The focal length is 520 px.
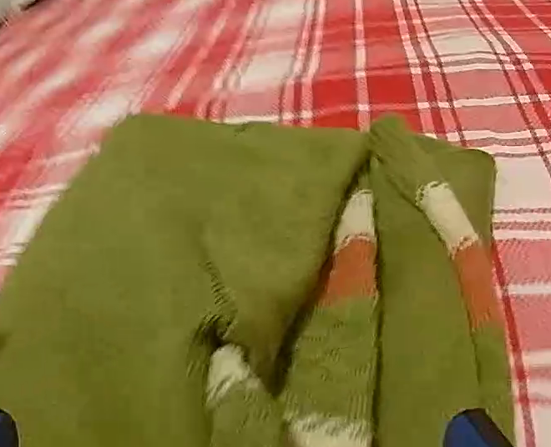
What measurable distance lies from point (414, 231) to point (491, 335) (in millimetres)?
59

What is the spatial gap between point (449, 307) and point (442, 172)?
0.11m

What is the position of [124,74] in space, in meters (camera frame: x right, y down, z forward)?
(-0.166, -0.170, 0.544)

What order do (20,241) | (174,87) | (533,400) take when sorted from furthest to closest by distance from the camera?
(174,87), (20,241), (533,400)

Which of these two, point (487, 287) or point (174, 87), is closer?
point (487, 287)

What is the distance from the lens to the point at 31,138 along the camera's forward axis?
47.9 centimetres

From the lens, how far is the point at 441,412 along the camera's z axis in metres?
0.15

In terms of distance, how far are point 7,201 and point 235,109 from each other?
0.685 ft

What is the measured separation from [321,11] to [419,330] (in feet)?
1.46

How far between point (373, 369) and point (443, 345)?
2.7 cm

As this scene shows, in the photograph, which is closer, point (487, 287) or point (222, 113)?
point (487, 287)

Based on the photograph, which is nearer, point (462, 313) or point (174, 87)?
point (462, 313)

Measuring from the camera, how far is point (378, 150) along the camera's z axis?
252 millimetres

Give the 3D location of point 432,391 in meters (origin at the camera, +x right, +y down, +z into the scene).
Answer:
(0.051, 0.053, 0.153)

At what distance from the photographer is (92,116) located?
1.561ft

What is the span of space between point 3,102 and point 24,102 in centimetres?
7.1

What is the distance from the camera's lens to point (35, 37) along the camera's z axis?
923 millimetres

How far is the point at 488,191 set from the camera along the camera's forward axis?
24.8cm

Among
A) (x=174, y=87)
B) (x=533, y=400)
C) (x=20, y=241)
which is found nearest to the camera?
(x=533, y=400)

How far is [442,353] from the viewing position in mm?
161

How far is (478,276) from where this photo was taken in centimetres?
17.6

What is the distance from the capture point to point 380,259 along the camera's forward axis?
19.8 cm

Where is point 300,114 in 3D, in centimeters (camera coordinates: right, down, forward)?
(1.8, -7.7, 35.9)
